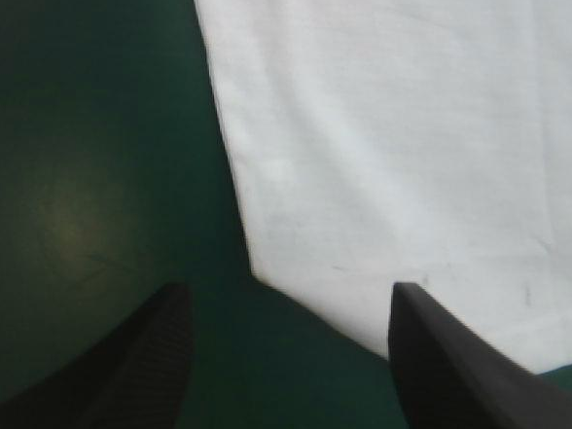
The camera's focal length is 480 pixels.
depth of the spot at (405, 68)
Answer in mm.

183

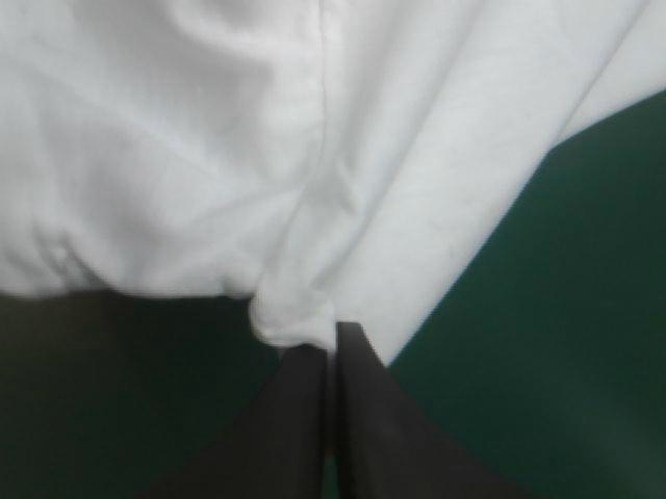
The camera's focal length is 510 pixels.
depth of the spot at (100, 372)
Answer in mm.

176

